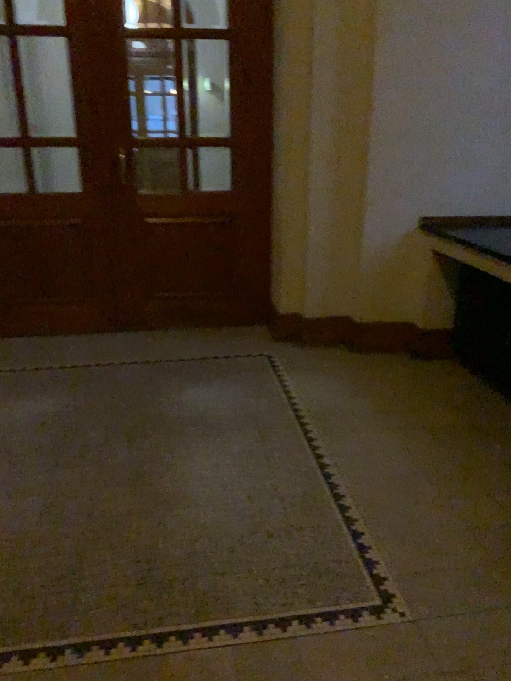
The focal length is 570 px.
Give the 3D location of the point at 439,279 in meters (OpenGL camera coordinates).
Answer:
(1.26, 0.37, -3.87)

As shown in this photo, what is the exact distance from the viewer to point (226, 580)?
202 centimetres

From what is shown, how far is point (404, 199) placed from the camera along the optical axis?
3.78 meters

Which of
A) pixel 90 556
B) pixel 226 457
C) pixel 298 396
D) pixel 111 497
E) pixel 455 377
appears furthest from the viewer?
pixel 455 377

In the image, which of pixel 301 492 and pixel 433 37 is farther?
pixel 433 37

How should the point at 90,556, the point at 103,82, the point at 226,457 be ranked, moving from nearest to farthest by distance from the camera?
the point at 90,556, the point at 226,457, the point at 103,82

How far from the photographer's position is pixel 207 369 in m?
3.79

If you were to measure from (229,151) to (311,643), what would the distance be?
3.38 meters

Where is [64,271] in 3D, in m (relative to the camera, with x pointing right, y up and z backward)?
(-1.44, 0.47, -4.31)

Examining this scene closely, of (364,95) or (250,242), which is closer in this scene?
(364,95)

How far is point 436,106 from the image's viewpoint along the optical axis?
357cm

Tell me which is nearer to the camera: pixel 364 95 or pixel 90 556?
pixel 90 556

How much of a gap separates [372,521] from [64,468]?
1436 millimetres

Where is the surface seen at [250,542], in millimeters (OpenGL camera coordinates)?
(-16, -812, -2203)

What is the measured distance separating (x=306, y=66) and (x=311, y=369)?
196 cm

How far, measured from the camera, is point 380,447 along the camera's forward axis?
2869 millimetres

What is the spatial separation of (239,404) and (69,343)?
1.68 metres

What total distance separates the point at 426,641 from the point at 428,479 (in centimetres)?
91

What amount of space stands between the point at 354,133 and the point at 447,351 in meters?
1.60

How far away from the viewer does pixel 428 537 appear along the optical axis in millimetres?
2227

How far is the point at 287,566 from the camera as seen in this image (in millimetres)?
2080

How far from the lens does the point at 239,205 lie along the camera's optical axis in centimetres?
436

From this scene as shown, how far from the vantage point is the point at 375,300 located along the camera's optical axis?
159 inches
